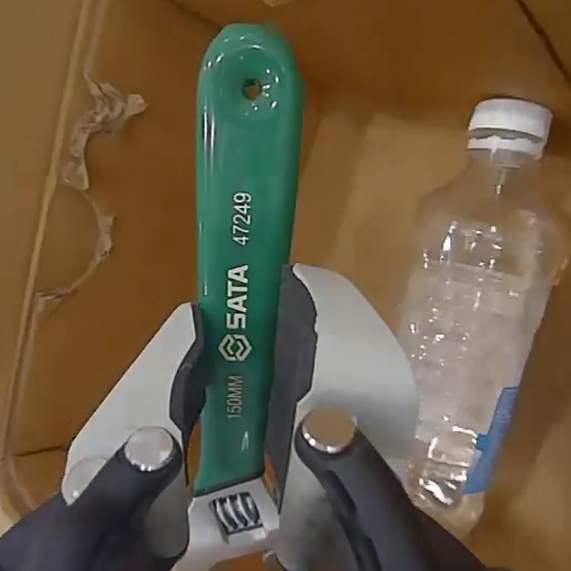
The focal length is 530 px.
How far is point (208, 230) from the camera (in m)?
0.117
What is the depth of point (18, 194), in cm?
21.8
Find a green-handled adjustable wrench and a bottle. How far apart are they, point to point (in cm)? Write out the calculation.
Green-handled adjustable wrench: at (248, 86), depth ≈ 10.6 cm
Bottle: at (487, 248), depth ≈ 20.7 cm
Offset in the image plane ≈ 10.0 cm
Depth offset = 20.7 − 10.6 = 10.1 cm
Straight-line distance = √(offset in the image plane² + depth offset²) = √(10.0² + 10.1²) = 14.2 cm
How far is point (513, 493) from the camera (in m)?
0.237
